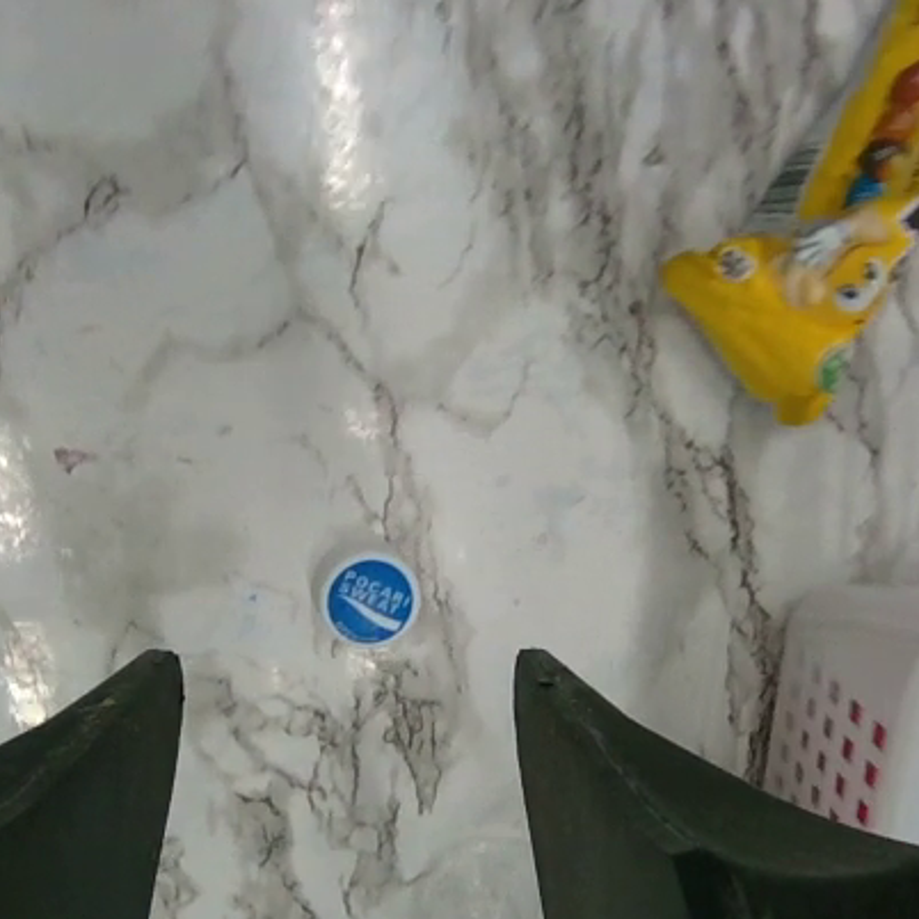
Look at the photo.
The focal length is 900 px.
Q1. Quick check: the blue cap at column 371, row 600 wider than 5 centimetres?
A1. No.

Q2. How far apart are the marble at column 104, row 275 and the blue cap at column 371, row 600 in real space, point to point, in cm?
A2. 11.3 centimetres.

